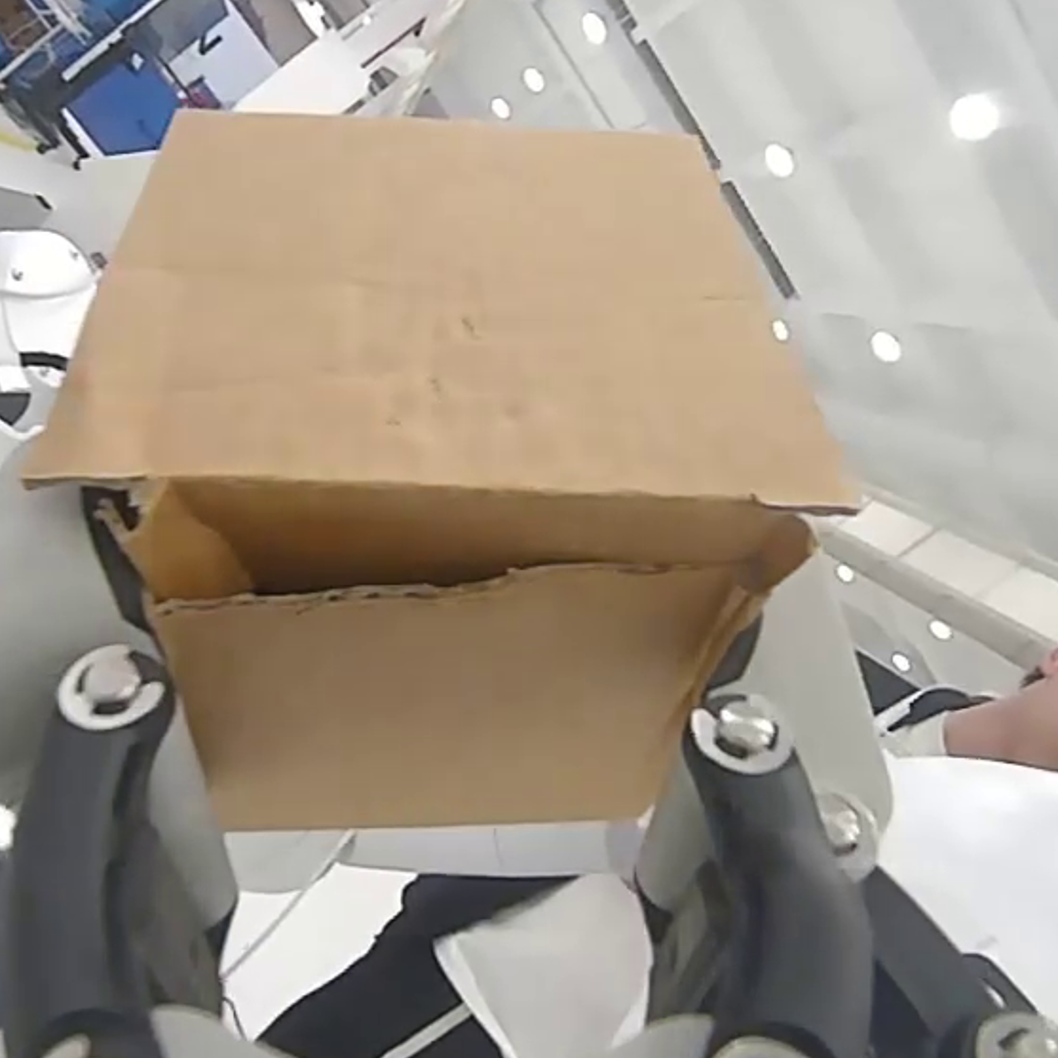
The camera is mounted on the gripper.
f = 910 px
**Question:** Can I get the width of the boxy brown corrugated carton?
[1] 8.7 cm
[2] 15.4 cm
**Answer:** 1

